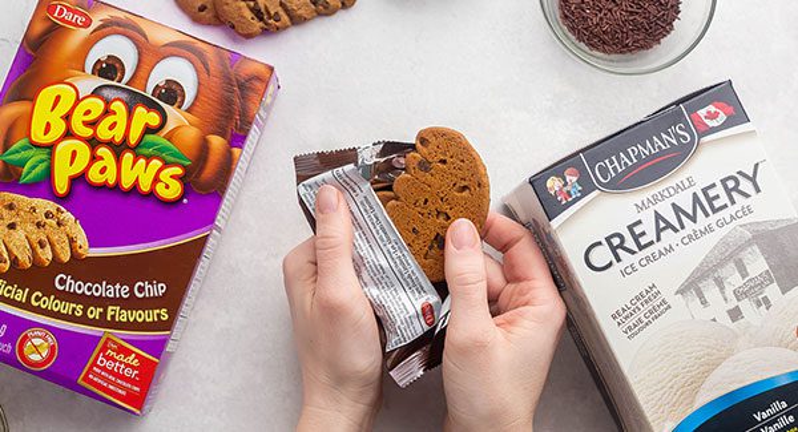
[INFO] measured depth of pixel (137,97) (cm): 74.3
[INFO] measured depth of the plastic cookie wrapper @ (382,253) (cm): 68.1
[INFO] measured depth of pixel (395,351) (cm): 68.5
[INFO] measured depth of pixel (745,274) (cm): 67.5
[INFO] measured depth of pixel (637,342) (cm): 67.6
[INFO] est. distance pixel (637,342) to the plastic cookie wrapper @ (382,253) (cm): 14.5
